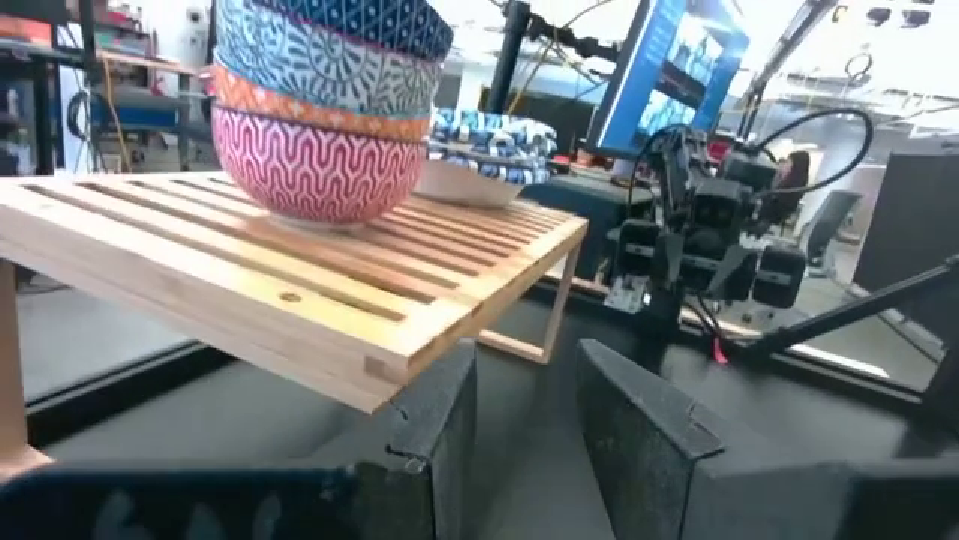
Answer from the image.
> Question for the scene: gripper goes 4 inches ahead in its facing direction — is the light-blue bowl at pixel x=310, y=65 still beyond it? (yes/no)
yes
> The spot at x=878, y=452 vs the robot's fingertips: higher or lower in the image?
lower
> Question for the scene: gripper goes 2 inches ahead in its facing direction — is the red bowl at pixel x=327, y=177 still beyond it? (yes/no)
yes
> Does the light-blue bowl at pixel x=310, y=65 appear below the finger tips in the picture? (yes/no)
no
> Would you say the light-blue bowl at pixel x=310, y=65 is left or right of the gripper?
left
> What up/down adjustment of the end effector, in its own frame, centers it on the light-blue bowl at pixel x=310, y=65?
up 2.8 inches
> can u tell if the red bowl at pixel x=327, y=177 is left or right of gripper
left
